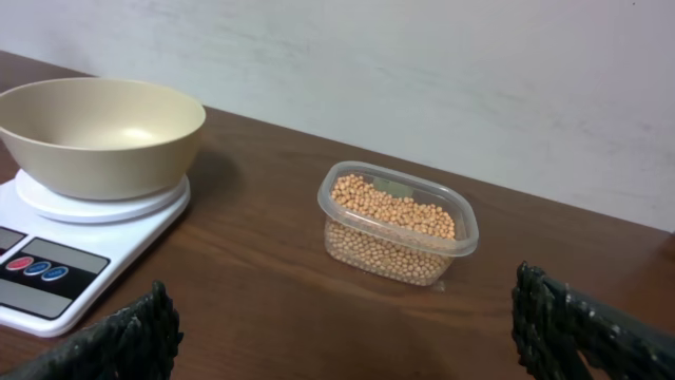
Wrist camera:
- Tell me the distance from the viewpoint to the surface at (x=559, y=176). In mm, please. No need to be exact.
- around 583 mm
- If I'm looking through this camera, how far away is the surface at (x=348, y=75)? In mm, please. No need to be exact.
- around 559 mm
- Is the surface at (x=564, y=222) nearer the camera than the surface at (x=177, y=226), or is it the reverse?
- the surface at (x=177, y=226)
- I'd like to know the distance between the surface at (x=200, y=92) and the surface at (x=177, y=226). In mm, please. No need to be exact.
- around 350 mm
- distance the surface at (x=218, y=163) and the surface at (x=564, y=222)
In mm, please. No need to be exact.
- around 546 mm
